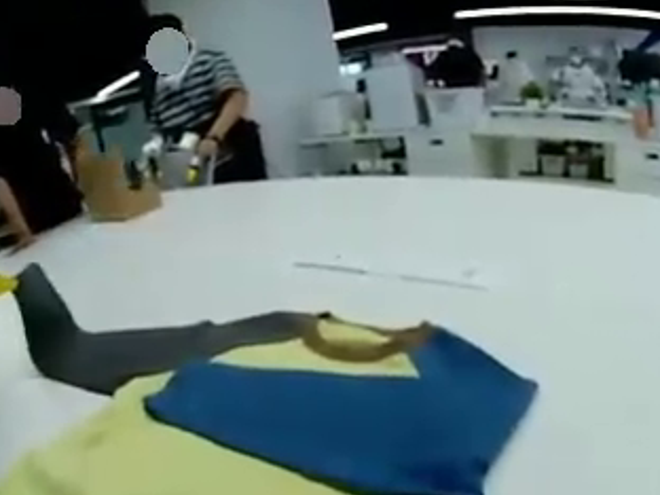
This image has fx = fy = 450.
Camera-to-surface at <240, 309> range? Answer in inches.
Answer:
21.3
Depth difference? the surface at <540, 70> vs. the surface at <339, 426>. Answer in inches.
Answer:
202.4
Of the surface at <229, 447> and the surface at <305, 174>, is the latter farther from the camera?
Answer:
yes
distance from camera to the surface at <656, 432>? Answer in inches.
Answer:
9.5
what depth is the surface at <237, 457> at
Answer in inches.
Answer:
11.4
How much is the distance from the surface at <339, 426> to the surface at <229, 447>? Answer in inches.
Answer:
3.3
